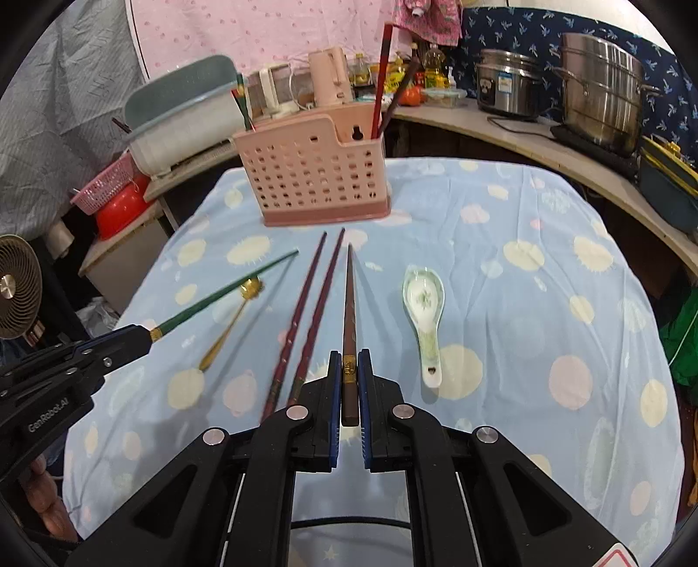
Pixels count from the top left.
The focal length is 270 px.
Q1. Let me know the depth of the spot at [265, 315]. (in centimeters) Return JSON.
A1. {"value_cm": 26.2}

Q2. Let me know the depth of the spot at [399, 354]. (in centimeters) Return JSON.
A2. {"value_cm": 21.1}

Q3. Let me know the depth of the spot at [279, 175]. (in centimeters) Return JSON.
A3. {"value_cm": 31.8}

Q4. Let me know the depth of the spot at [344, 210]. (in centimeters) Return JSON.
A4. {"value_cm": 34.4}

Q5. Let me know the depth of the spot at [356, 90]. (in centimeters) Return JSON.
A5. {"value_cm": 91.4}

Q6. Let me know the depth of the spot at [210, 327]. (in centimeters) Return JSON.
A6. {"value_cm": 26.0}

